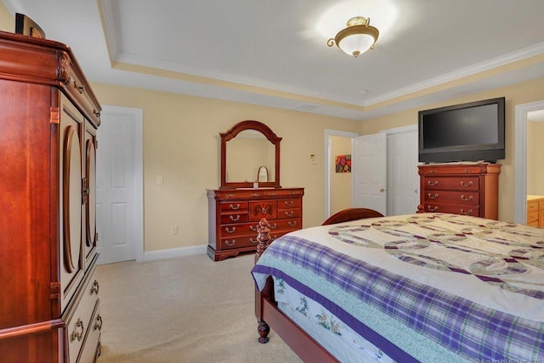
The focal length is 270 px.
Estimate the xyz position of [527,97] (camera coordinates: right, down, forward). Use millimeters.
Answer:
(3242, -1059, 3365)

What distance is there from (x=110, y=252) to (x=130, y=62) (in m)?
2.40

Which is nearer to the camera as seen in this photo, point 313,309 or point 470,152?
point 313,309

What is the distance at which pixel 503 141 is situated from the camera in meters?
3.50

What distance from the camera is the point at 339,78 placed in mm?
3788

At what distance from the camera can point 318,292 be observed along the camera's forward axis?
1.28 metres

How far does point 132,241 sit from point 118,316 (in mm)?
1573

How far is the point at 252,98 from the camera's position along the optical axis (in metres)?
4.10

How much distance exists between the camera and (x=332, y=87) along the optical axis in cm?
416

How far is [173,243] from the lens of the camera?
383cm

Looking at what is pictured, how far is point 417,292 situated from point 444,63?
11.1 feet

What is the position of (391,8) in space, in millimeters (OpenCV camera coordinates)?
(989, -1436, 2208)

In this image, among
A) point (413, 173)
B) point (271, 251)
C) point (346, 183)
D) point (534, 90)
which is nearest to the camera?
point (271, 251)

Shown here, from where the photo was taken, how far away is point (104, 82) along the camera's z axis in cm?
340

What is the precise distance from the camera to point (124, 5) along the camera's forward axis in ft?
7.15

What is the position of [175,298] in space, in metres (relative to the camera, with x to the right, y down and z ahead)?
(-0.91, 1.10, 2.53)

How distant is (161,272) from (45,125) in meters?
2.71

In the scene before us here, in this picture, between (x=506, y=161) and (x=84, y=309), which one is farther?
(x=506, y=161)

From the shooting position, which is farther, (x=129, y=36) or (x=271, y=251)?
(x=129, y=36)

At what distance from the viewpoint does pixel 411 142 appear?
4.78 m

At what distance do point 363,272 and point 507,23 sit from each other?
9.37ft

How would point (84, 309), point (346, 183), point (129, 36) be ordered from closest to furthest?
1. point (84, 309)
2. point (129, 36)
3. point (346, 183)

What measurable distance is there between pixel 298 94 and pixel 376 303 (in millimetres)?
3706
